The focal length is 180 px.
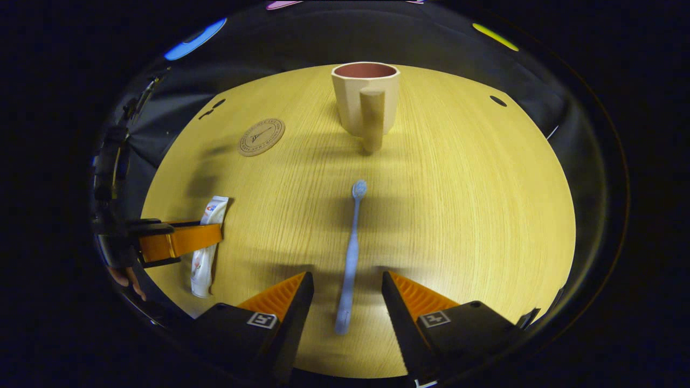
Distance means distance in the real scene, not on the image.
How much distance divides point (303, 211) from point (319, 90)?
0.291m

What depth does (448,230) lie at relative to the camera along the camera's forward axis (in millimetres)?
154

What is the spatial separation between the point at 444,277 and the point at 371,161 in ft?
0.551

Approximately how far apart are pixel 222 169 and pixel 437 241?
324 millimetres

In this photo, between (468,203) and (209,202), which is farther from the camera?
(209,202)

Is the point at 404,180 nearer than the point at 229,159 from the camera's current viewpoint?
Yes

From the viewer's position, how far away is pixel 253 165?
223mm

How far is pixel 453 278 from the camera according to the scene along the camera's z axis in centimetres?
13.3

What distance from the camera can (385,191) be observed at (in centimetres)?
18.1

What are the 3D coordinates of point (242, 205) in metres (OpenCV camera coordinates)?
(-0.134, 0.010, 0.197)

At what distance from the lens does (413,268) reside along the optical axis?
145 millimetres

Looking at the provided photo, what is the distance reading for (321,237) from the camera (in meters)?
0.170

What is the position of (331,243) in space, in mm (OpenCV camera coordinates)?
(-14, 51, 166)

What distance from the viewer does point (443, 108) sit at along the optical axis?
230 millimetres

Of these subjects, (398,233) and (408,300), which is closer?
(408,300)

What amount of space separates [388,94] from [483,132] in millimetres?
189

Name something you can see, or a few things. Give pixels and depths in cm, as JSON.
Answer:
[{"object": "coaster", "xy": [262, 137], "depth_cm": 24.4}, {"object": "toothbrush", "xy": [350, 253], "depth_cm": 15.7}]

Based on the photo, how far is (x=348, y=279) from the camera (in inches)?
5.77
